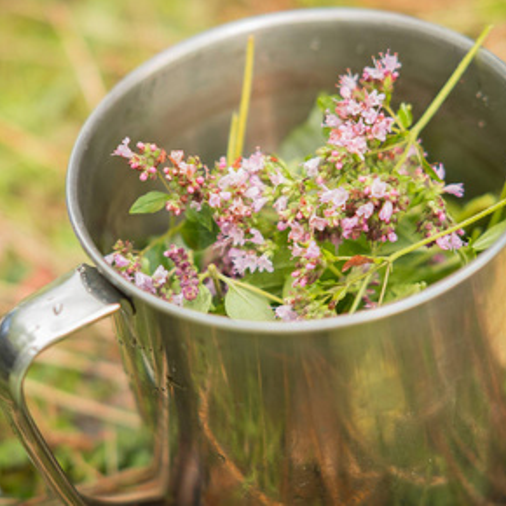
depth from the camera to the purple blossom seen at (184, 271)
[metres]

0.194 metres

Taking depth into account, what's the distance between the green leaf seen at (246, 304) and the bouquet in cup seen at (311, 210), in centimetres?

1.9 centimetres

